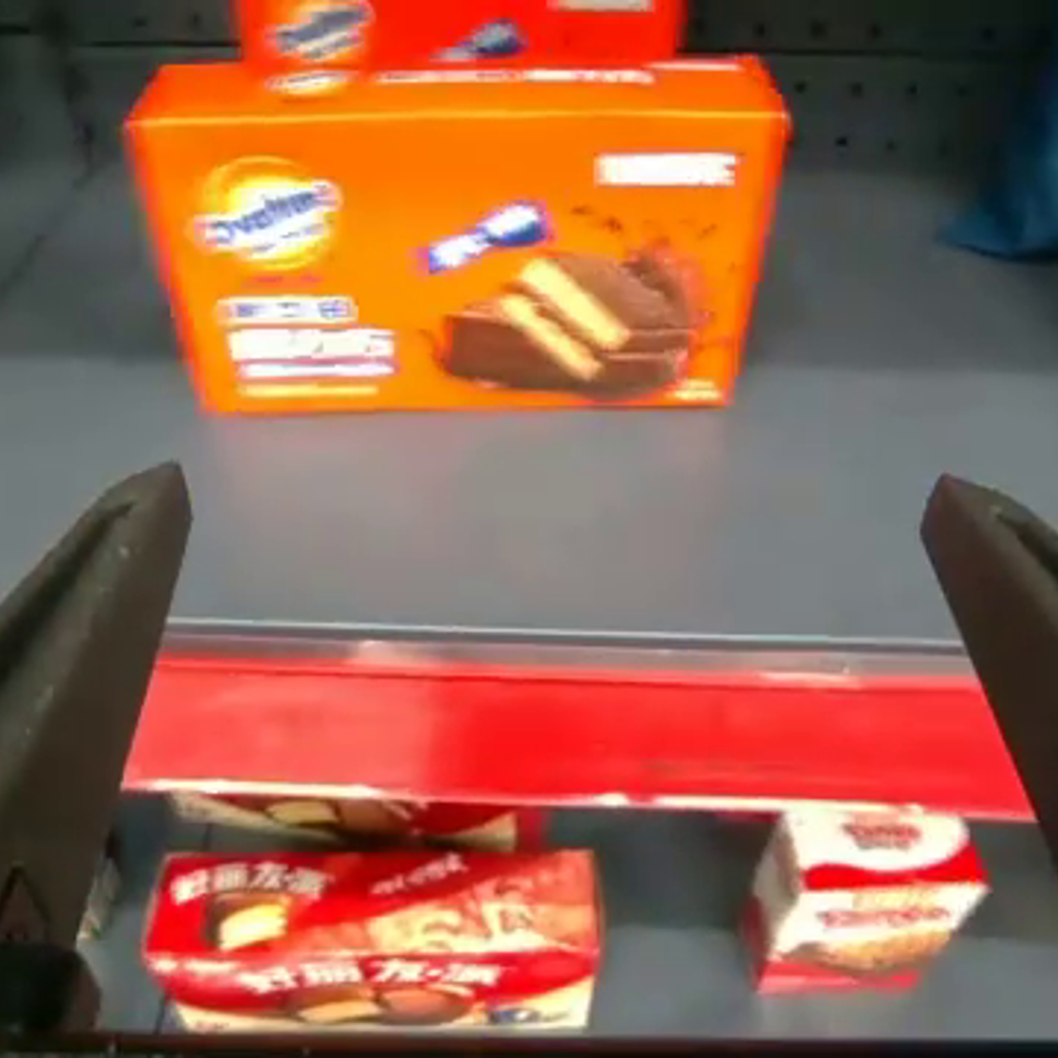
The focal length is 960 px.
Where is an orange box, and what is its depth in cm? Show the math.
Position in the image: (456, 221)
Edge pixels: (155, 240), (766, 230)
Size in the image = sqrt((766 - 155)**2 + (240 - 230)**2) = 611 px
Physical size ~ 17.7 cm
Depth = focal length * physical size / size in the image = 960 * 17.7 / 611 = 27.8 cm
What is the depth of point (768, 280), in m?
0.389
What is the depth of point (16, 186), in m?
0.435
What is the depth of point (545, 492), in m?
0.297
